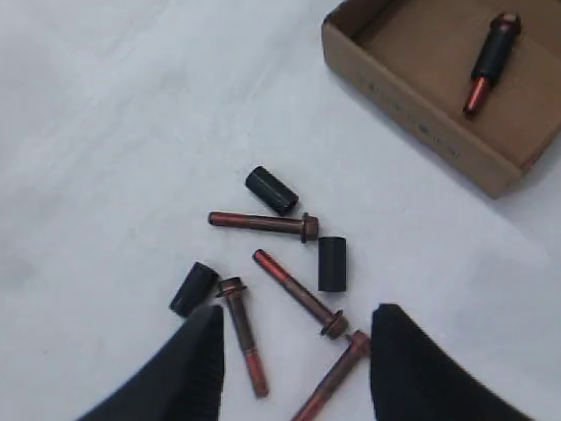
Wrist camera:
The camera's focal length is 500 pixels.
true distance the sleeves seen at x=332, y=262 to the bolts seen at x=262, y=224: 55 mm
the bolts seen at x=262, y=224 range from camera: 337 mm
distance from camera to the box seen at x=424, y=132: 322 mm
